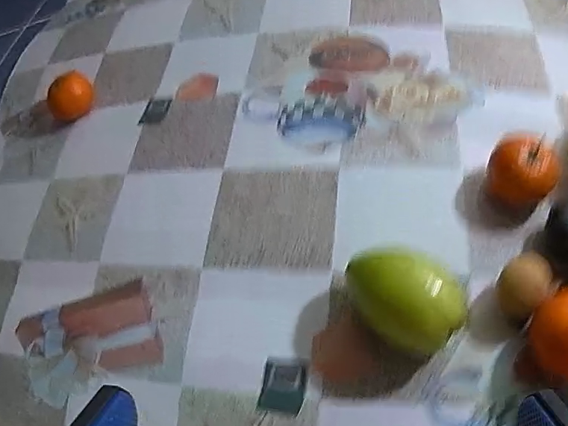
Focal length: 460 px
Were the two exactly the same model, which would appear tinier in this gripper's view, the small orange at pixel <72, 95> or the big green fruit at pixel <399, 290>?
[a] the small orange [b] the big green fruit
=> [a]
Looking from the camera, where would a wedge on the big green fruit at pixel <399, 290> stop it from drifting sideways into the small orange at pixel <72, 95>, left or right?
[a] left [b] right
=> [a]
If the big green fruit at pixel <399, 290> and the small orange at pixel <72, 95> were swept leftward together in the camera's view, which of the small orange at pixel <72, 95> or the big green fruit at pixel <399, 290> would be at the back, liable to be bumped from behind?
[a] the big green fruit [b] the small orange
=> [a]
